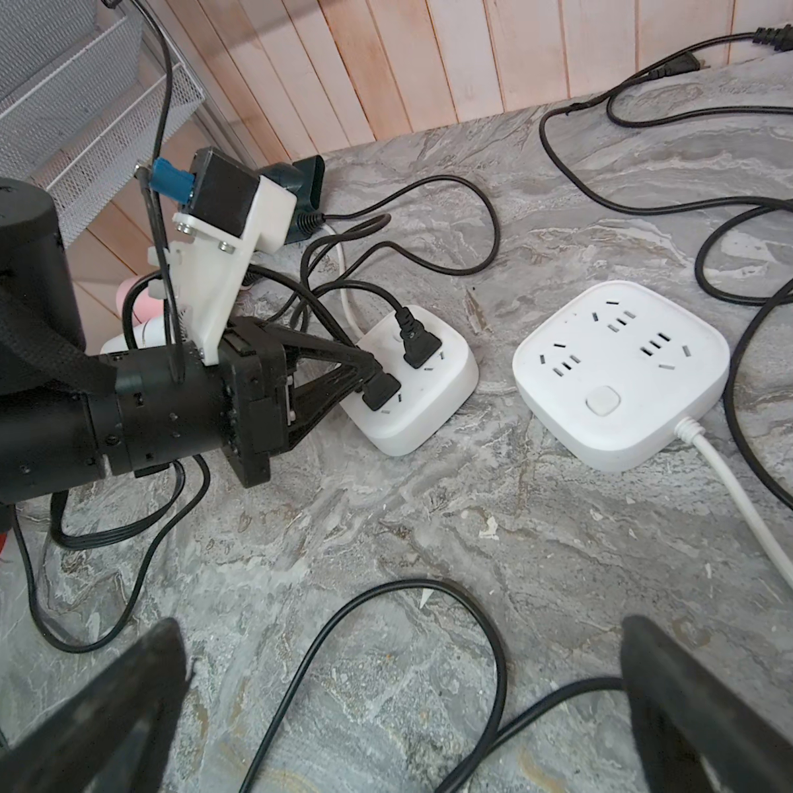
Question: So is the plugged power strip located at (438, 386) left of the fingers, or right of them? Return JSON.
Answer: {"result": "right"}

Question: how far in front of the tool tip is the plugged power strip located at (438, 386), along the approach
(Unit: centimetres) Return JSON.
Answer: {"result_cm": 21.6}

